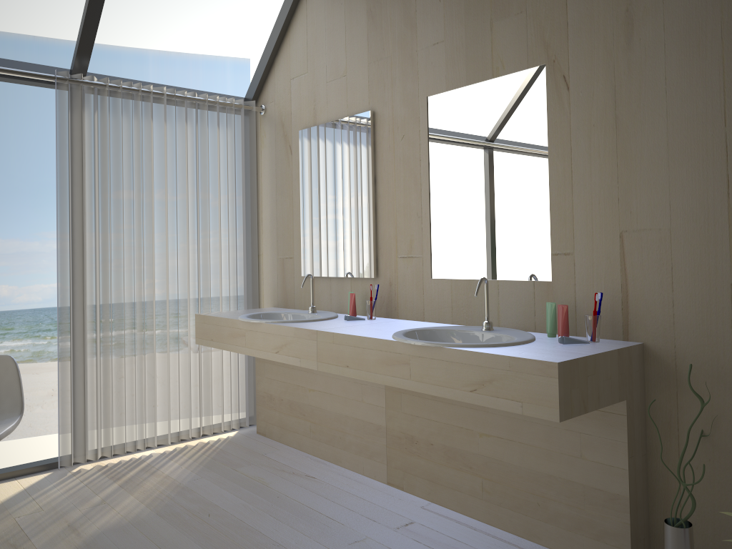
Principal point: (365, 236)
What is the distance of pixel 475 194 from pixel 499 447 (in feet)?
3.47

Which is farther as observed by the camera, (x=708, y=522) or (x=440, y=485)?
(x=440, y=485)

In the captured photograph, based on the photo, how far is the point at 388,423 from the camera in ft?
9.89

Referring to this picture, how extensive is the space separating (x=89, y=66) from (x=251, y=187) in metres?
10.6

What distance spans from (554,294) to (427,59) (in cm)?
127

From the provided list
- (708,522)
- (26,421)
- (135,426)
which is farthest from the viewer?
(26,421)

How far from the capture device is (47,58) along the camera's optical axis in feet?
41.3

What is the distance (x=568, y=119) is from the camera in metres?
2.43

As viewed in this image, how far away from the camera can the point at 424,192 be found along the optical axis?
3021 mm

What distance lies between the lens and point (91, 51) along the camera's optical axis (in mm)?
3432

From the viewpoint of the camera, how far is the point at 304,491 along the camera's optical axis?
2961 mm

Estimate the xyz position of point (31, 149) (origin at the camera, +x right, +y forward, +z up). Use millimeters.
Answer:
(-6563, 12401, 1700)

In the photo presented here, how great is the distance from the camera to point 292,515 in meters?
2.69

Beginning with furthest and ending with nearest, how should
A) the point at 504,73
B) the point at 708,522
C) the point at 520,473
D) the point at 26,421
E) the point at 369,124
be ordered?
1. the point at 26,421
2. the point at 369,124
3. the point at 504,73
4. the point at 520,473
5. the point at 708,522

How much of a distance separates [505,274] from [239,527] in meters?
1.51

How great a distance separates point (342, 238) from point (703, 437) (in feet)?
6.46

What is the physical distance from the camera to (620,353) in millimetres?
2103

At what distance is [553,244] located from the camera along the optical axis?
2.48 m

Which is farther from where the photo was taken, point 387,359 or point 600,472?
point 387,359

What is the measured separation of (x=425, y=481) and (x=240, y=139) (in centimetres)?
234

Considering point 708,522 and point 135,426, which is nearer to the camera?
point 708,522

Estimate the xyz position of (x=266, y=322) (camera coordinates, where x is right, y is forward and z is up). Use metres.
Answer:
(-0.49, 3.11, -0.42)

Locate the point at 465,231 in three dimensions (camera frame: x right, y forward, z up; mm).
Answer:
(446, 2830, 24)
